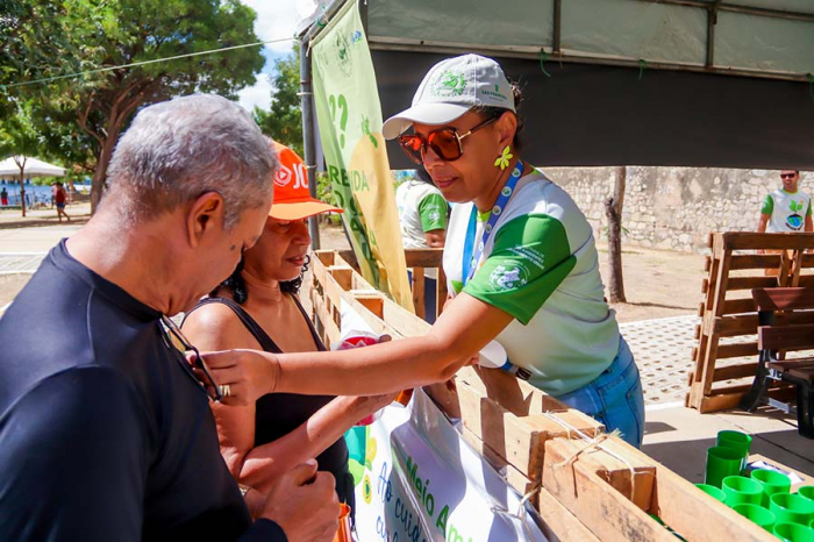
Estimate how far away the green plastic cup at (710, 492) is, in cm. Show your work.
Edge pixels: (695, 484), (725, 501)
Actual size: about 10.5 cm
Apparent size = sqrt((725 - 695)^2 + (501 - 484)^2) = 34 px
Focal length: about 620 px
Distance = focal length * actual size / apparent size = 620 * 10.5 / 34 = 191.5 cm
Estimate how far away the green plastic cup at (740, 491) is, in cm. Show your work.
Edge pixels: (722, 489), (763, 489)
Actual size: about 12.9 cm
Apparent size = 763 - 722 = 41 px
Distance = focal length * actual size / apparent size = 620 * 12.9 / 41 = 195.1 cm
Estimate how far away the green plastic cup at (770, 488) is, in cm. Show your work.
Edge pixels: (750, 472), (768, 505)
Actual size: about 13.3 cm
Apparent size = sqrt((768 - 750)^2 + (505 - 472)^2) = 38 px
Distance = focal length * actual size / apparent size = 620 * 13.3 / 38 = 217.0 cm
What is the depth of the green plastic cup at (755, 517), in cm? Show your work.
Edge pixels: (733, 506), (772, 531)
Actual size: about 13.0 cm
Apparent size = sqrt((772 - 733)^2 + (531 - 506)^2) = 46 px
Distance = focal length * actual size / apparent size = 620 * 13.0 / 46 = 175.2 cm
